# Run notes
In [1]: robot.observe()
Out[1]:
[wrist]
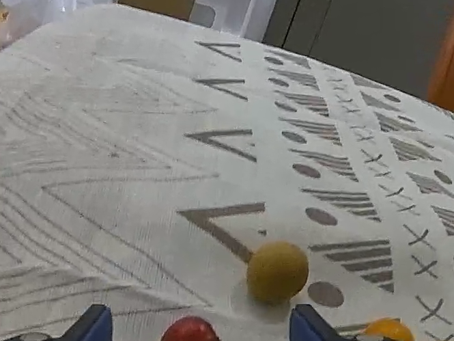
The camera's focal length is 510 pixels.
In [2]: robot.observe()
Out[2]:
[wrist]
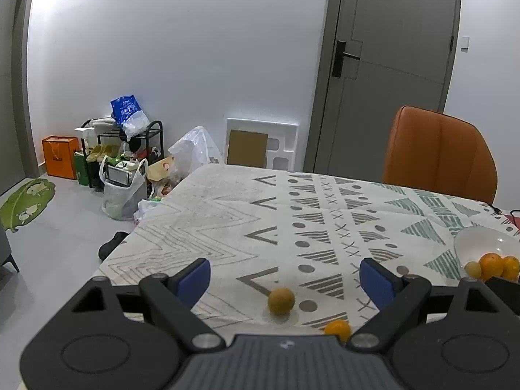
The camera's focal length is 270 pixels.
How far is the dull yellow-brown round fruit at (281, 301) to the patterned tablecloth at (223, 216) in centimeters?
approx. 17.3 cm
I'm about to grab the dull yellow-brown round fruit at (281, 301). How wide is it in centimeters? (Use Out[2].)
approx. 2.5 cm
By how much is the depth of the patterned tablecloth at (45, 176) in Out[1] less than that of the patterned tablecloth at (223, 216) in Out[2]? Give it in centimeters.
14.3 cm
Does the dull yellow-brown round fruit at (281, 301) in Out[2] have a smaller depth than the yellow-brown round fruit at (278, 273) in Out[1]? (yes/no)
no
